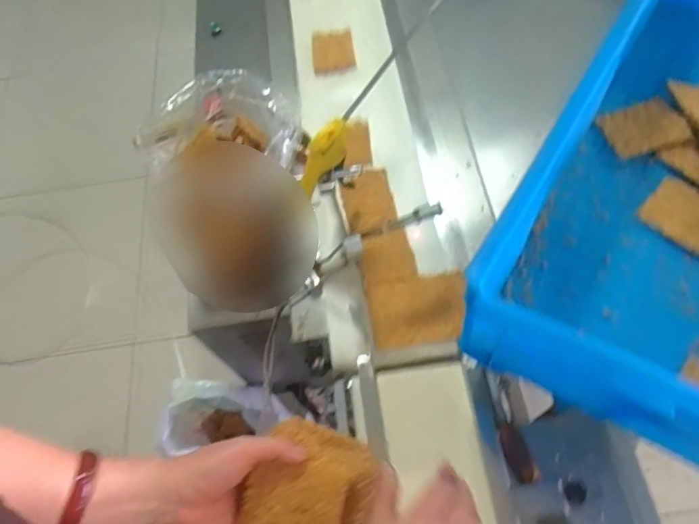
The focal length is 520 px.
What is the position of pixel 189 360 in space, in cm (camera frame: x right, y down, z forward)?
(-43.6, 26.8, 141.0)

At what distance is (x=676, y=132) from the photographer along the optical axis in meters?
0.607

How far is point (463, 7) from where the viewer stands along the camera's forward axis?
0.913m

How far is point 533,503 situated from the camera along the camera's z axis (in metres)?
0.525

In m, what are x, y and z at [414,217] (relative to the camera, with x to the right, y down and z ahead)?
(0.073, -0.051, 0.587)

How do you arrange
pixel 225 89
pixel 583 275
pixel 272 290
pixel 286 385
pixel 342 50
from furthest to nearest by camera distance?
pixel 286 385, pixel 342 50, pixel 225 89, pixel 272 290, pixel 583 275

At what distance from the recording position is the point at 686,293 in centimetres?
52.8

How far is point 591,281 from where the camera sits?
54.3 cm

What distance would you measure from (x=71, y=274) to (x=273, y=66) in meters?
1.017

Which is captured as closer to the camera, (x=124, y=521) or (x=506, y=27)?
(x=124, y=521)

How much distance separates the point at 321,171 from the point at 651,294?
37.7 centimetres

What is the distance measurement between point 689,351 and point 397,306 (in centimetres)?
30.8

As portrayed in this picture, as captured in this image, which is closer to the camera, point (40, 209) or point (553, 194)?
point (553, 194)

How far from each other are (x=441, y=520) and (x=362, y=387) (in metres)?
0.189

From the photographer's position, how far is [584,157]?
2.036ft

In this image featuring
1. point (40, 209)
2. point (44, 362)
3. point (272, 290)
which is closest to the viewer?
point (272, 290)

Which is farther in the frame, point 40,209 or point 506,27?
point 40,209

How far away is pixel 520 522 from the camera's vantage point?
52.0cm

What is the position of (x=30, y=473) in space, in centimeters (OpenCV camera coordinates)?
(-23.0, 15.2, 37.3)

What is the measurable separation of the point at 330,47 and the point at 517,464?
702 millimetres

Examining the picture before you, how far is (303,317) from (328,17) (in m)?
0.575

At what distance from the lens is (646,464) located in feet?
3.896

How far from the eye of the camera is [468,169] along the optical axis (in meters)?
0.742
